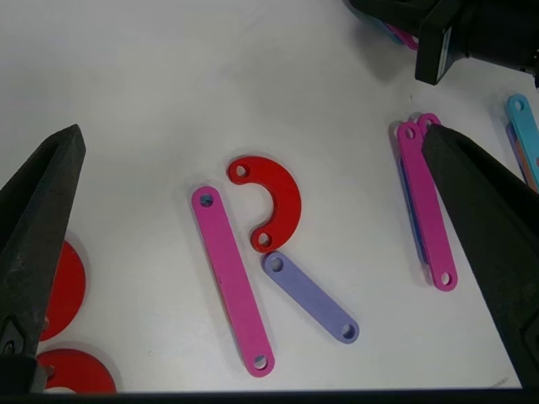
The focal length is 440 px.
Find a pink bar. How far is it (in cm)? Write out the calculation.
Location: (216, 232)
Endpoints: (201, 187), (263, 376)
Size in the image = √((263 - 201)² + (376 - 187)²) = 199 px
Actual size ≈ 13.2 cm
Distance from the camera = focal length · actual size / size in the image = 440 · 13.2 / 199 = 29.2 cm
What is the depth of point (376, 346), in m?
0.32
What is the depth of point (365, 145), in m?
0.34
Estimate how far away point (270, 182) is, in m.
0.31
